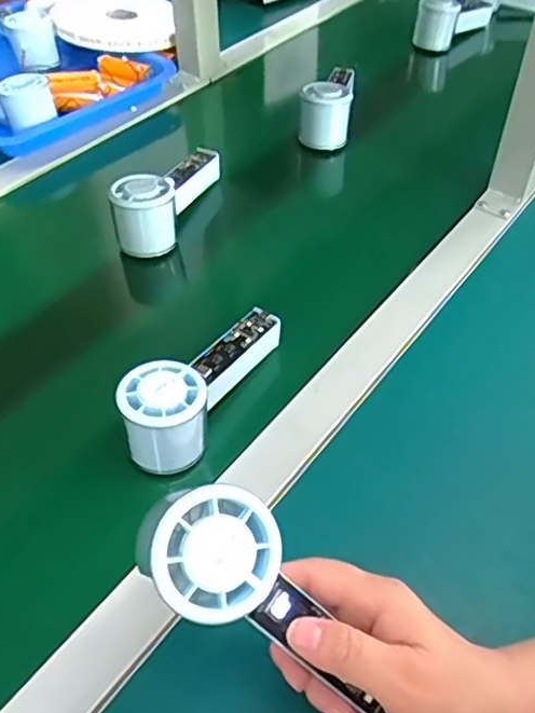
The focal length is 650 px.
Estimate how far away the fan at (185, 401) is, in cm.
46.6
